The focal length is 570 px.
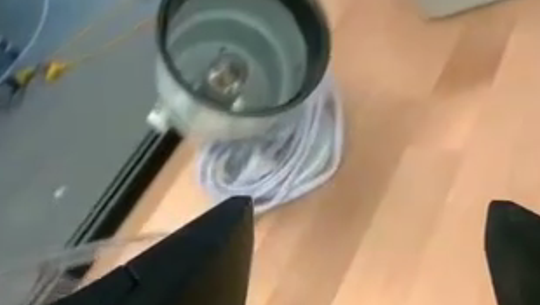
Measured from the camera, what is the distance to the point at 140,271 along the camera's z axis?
0.08 metres

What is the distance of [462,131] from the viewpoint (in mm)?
421

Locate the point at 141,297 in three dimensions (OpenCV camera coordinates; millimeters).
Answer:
(-15, 17, 68)

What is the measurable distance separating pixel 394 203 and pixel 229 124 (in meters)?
0.13

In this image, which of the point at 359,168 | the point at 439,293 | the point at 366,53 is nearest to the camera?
the point at 439,293

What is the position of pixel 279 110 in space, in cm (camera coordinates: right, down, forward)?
(0.7, -2.6, 34.6)

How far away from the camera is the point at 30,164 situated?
2.46m

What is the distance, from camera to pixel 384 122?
46.4 cm

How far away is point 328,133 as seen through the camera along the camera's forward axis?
0.47 meters

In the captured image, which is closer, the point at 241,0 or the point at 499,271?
the point at 499,271

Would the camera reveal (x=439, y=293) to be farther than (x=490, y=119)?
No

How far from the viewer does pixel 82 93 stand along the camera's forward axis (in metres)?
2.67

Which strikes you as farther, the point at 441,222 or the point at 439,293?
the point at 441,222

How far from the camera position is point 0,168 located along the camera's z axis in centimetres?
255.4

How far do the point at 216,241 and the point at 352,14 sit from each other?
532 mm

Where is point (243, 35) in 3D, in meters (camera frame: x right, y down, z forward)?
(-0.020, -0.092, 0.444)

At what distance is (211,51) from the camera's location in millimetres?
440

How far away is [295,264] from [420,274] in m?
0.10

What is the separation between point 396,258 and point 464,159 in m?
0.09

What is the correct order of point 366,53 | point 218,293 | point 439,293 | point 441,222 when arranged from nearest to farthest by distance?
point 218,293
point 439,293
point 441,222
point 366,53

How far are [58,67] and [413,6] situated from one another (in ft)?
8.91

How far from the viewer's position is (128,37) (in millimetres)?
2837

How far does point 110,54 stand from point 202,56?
2499mm
